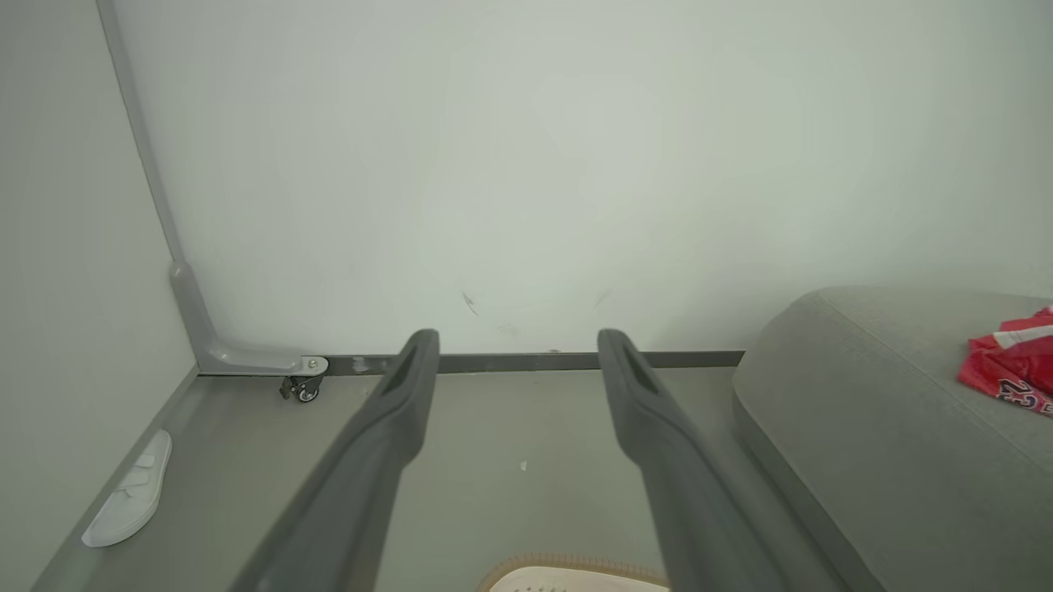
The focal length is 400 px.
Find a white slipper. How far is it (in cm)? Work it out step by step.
Position in the image: (129, 508)
Endpoints: (101, 546), (171, 452)
Size in the image = √((171 - 101)² + (546 - 452)²) = 117 px
Real size ≈ 14.3 cm
Depth = focal length · real size / size in the image = 400 · 14.3 / 117 = 48.9 cm
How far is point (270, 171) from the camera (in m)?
0.582
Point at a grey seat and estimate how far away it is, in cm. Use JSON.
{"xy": [908, 461], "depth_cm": 43.4}
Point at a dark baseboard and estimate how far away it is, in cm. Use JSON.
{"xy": [455, 363], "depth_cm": 82.4}
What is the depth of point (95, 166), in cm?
44.2
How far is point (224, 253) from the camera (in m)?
0.630
